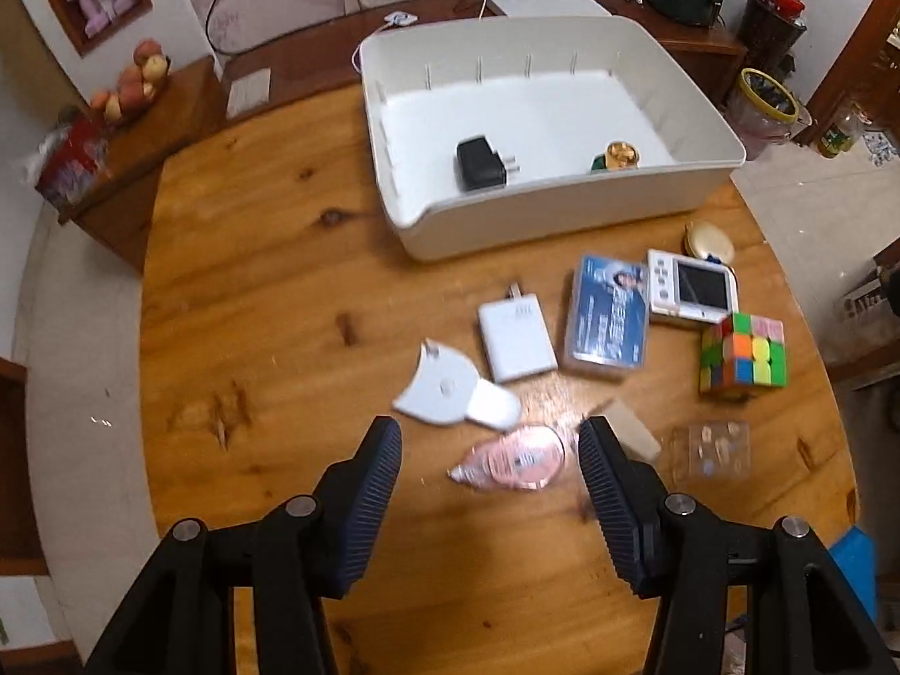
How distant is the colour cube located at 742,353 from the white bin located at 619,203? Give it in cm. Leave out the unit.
15.0
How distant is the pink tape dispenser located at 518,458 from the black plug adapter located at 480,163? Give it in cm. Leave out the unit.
24.1
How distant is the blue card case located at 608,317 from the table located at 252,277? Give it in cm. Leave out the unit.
29.9
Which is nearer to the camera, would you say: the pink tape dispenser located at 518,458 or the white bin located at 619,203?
pink tape dispenser
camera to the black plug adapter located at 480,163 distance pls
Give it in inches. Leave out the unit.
13.2
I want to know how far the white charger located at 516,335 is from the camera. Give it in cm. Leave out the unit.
28.1
